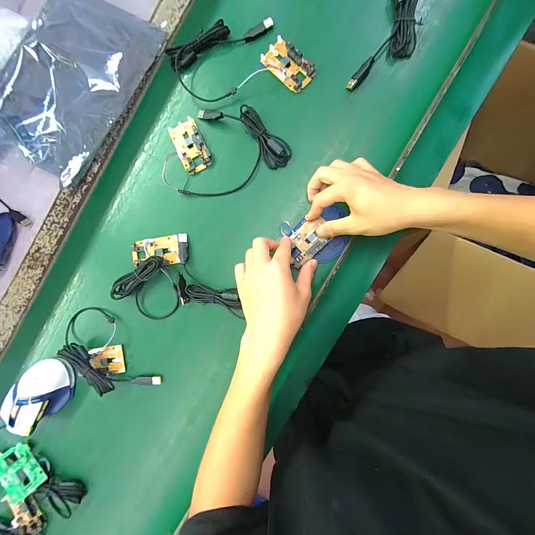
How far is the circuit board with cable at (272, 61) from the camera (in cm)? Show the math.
Edge pixels: (177, 78), (313, 62)
Actual size ≈ 20.5 cm
Size in the image = √((313 − 177)² + (78 − 62)²) = 137 px
Focal length ≈ 260 px
Distance = focal length × actual size / size in the image = 260 × 20.5 / 137 = 38.9 cm
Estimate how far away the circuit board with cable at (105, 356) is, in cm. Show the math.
Edge pixels: (88, 307), (151, 385)
Actual size ≈ 15.8 cm
Size in the image = √((151 − 88)² + (385 − 307)²) = 100 px
Distance = focal length × actual size / size in the image = 260 × 15.8 / 100 = 41.1 cm
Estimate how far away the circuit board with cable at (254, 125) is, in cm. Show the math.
Edge pixels: (173, 188), (291, 151)
Actual size ≈ 18.7 cm
Size in the image = √((291 − 173)² + (188 − 151)²) = 124 px
Distance = focal length × actual size / size in the image = 260 × 18.7 / 124 = 39.2 cm
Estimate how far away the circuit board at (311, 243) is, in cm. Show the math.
Edge pixels: (322, 218), (293, 268)
Actual size ≈ 8.4 cm
Size in the image = √((322 − 293)² + (268 − 218)²) = 58 px
Distance = focal length × actual size / size in the image = 260 × 8.4 / 58 = 37.7 cm
